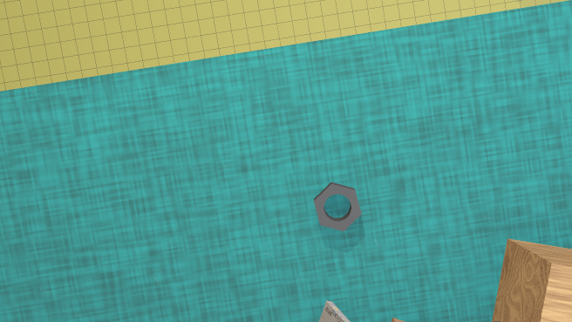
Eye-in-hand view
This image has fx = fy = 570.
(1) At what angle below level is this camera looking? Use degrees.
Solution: 86 degrees
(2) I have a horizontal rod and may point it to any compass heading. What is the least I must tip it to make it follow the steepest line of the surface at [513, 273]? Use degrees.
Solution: 90 degrees
